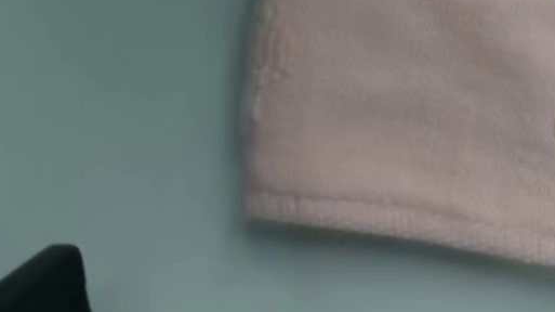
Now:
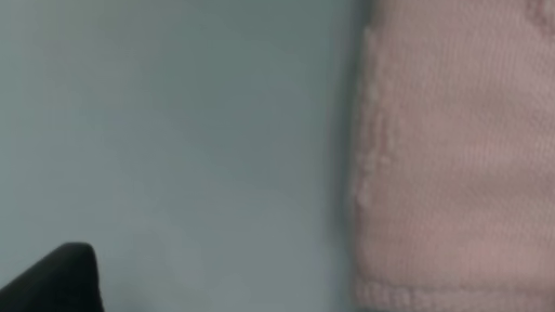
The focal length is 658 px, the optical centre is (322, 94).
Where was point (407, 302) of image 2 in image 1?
[293, 210]
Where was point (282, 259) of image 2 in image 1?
[182, 181]
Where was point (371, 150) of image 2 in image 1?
[266, 67]
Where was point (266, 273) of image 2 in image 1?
[166, 195]
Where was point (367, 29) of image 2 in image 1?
out of view
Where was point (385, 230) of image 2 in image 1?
[275, 143]
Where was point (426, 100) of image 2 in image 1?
[317, 24]
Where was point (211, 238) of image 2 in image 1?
[115, 159]
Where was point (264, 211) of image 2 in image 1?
[167, 133]
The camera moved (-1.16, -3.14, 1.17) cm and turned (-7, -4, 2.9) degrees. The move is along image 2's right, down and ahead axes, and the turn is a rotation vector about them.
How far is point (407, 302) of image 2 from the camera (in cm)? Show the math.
Match in image 1: (293, 210)
Lens distortion: small
Without the rotation = (293, 210) rotated by (7, 4, -2.9) degrees = (343, 129)
Disparity in y = 129 - 302 = -173 px
Pixels from centre = 129 - 94 = 35 px
Depth = (focal length * move down - pixels from centre * move ahead) / disparity = (658 * (-3.14) - 35 * 1.17) / (-173) = (-2066.12 - 40.95) / (-173) = -2107.07 / (-173) = 12.2 cm
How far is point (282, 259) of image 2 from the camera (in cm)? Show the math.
Match in image 1: (182, 181)
Lens distortion: small
Without the rotation = (182, 181) rotated by (7, 4, -2.9) degrees = (233, 105)
Disparity in y = 105 - 259 = -154 px
Pixels from centre = 105 - 94 = 11 px
Depth = (focal length * move down - pixels from centre * move ahead) / disparity = (658 * (-3.14) - 11 * 1.17) / (-154) = (-2066.12 - 12.87) / (-154) = -2078.99 / (-154) = 13.5 cm
